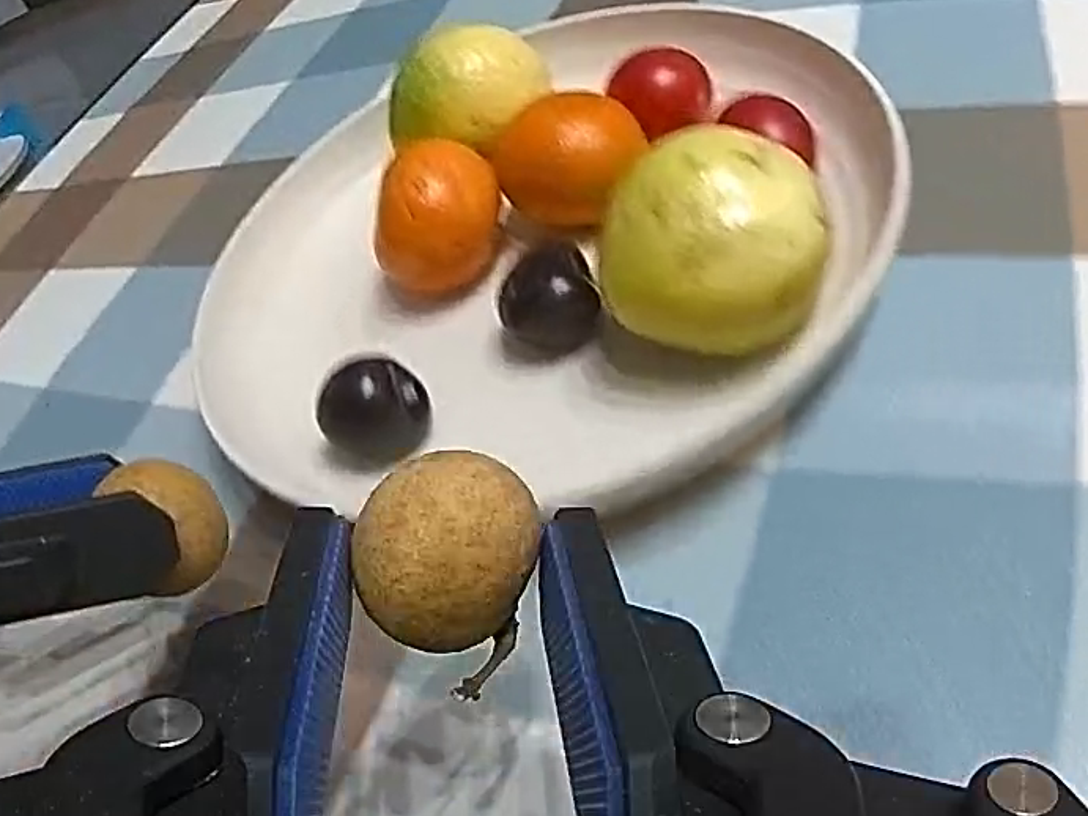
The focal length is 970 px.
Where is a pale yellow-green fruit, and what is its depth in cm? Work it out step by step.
Position in the image: (714, 240)
Edge pixels: (686, 351), (741, 131)
Size in pixels = √((741 - 686)² + (351 - 131)²) = 227 px
True size ≈ 4.8 cm
Distance from the camera = focal length · true size / size in pixels = 970 · 4.8 / 227 = 20.5 cm
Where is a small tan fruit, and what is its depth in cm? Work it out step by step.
Position in the image: (172, 489)
Edge pixels: (133, 461), (210, 575)
Size in pixels = √((210 - 133)² + (575 - 461)²) = 138 px
True size ≈ 2.7 cm
Distance from the camera = focal length · true size / size in pixels = 970 · 2.7 / 138 = 19.0 cm
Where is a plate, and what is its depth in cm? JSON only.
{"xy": [610, 424], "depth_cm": 21.5}
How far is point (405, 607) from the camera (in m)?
0.117
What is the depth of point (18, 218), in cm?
47.9
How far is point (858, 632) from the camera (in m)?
0.159
